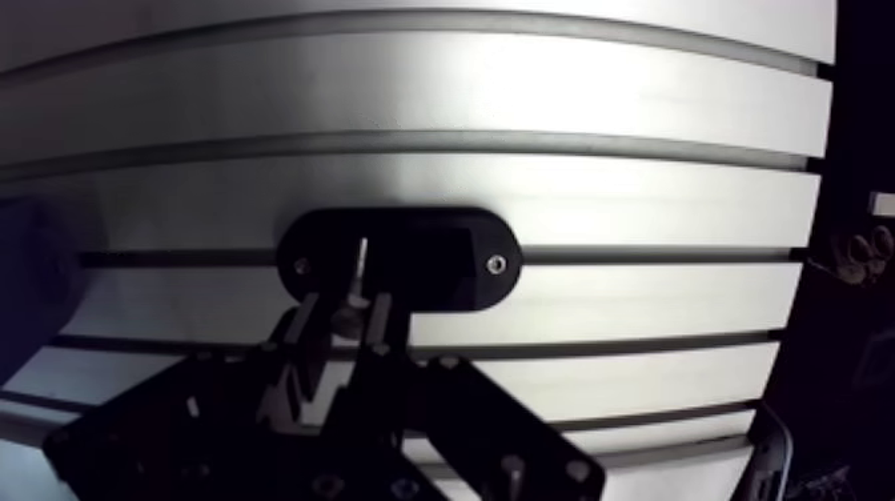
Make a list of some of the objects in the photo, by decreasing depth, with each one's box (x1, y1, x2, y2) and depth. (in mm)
black oval plate: [276, 208, 522, 312], 206 mm
dark blue plastic object: [0, 199, 84, 385], 202 mm

